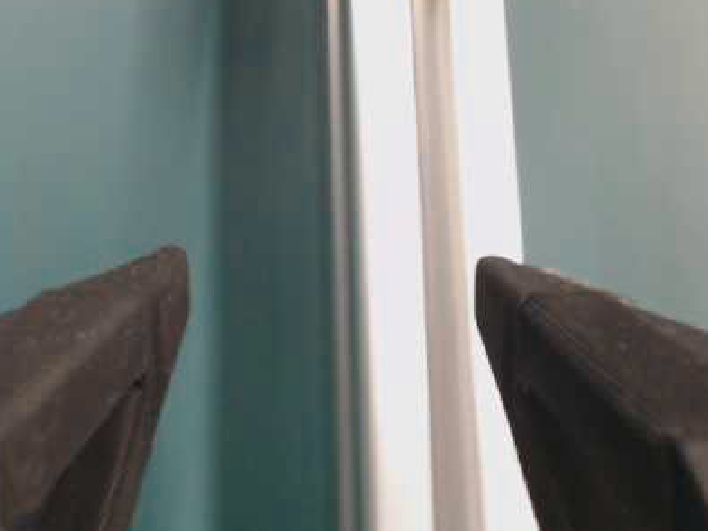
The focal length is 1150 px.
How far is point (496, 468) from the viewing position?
19.6 cm

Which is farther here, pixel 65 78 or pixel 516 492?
pixel 65 78

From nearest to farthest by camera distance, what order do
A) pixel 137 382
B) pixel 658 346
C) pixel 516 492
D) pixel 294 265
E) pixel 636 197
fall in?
pixel 658 346
pixel 137 382
pixel 516 492
pixel 294 265
pixel 636 197

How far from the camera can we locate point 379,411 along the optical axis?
0.200 m

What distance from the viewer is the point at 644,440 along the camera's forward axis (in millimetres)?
107

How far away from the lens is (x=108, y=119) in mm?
222

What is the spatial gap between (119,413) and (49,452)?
0.035 meters

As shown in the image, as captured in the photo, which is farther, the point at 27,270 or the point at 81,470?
the point at 27,270

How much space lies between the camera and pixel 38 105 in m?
0.219

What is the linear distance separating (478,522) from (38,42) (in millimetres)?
124

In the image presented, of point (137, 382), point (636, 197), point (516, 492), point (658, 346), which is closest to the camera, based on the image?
point (658, 346)

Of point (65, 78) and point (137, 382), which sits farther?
point (65, 78)

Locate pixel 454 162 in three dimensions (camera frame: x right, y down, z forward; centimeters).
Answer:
(1.8, -1.9, 21.0)

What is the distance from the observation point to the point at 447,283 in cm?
20.5

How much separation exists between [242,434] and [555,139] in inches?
3.59

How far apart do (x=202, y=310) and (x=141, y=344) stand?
3.03 inches

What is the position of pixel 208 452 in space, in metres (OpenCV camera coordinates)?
(-0.026, 0.034, 0.208)

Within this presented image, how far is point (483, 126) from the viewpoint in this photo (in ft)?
0.693

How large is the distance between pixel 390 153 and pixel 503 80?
2.6 centimetres

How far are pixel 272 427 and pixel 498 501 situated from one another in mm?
44

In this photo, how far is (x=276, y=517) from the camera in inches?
8.19

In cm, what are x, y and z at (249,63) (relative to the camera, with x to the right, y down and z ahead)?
(-2.1, -4.1, 23.2)

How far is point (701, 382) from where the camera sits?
0.107 metres
